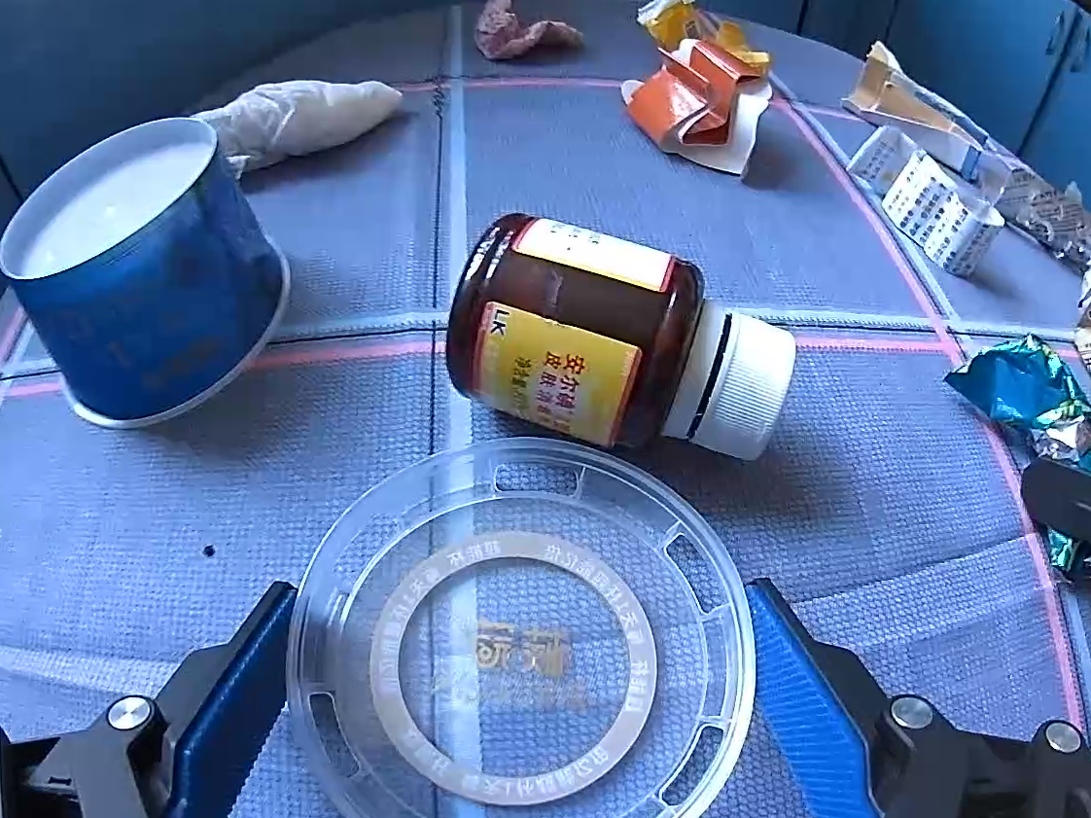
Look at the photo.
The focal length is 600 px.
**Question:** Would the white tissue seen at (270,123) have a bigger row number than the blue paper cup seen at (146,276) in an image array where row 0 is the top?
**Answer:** No

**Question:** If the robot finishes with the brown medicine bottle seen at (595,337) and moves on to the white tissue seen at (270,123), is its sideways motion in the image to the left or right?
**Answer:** Left

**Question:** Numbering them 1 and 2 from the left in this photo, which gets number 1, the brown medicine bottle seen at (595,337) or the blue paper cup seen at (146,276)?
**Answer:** The blue paper cup

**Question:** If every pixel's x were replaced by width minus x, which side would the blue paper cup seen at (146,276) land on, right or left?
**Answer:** Right

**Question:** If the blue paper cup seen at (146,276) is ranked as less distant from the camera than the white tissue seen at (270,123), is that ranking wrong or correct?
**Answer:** Correct

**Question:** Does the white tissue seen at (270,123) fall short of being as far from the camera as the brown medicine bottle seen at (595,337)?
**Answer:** No

